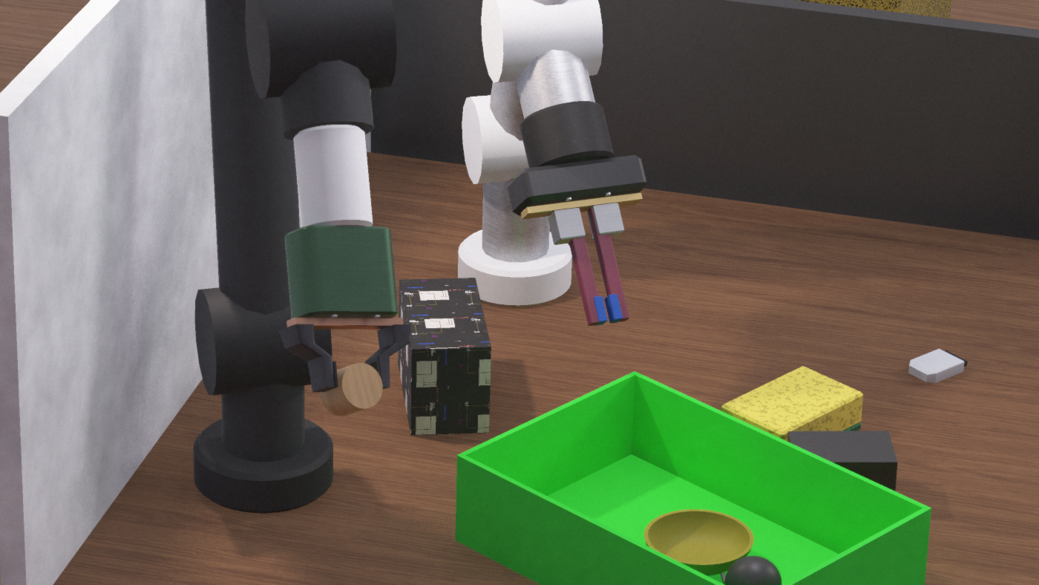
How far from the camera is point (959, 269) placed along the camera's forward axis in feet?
10.872

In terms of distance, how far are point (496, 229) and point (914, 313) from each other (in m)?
0.370

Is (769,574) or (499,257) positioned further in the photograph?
(499,257)

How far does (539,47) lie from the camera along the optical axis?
2972mm

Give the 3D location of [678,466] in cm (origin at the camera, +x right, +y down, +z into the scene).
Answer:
(12.6, 13.8, 295.5)

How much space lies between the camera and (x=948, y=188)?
3.405 meters

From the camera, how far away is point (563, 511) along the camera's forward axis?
276.5 cm

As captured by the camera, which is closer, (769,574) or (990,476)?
(769,574)

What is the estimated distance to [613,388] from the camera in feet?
9.654

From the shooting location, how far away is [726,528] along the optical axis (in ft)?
9.360

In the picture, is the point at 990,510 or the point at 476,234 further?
the point at 476,234

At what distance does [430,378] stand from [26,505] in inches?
16.20

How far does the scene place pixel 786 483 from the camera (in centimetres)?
287.4

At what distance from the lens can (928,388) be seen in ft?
10.204

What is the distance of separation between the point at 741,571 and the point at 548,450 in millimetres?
223

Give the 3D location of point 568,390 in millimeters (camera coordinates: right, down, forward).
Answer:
(40, 82, 3090)

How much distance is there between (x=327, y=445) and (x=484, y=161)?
0.354 meters
